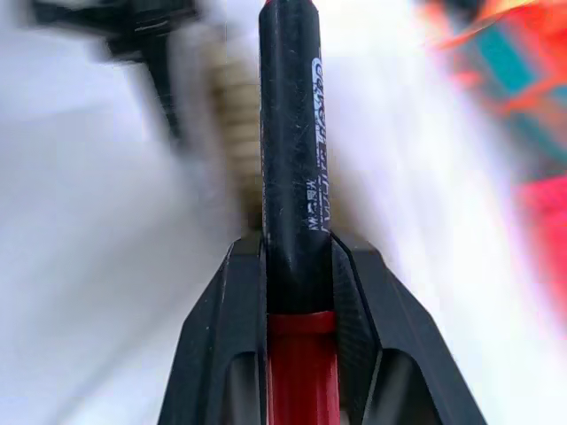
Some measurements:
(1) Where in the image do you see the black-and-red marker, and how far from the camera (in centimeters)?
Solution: <292, 159>, 8.9 centimeters
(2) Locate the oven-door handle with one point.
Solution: The camera can't see the oven-door handle from here.
